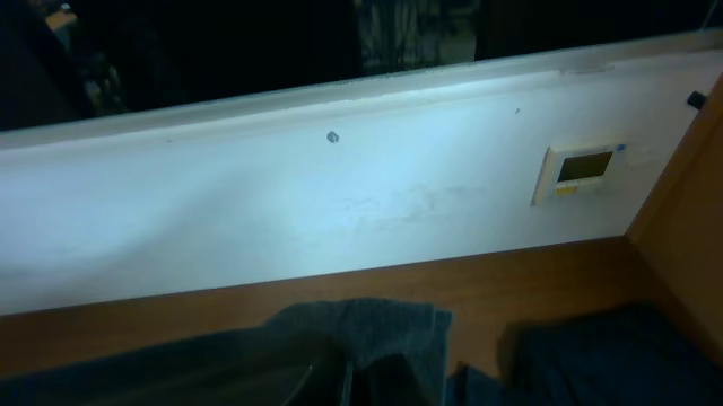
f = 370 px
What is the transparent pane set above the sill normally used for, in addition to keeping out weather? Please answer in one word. Viewing
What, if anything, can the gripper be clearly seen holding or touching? The gripper cannot be clearly seen holding or touching anything.
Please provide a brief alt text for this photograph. Dim room with dark fabric by a pale wall
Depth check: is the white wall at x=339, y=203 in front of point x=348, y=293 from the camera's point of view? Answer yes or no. yes
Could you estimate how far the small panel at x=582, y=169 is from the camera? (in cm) 61.6
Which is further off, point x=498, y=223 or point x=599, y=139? point x=498, y=223
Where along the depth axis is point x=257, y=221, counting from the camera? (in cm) 66.3
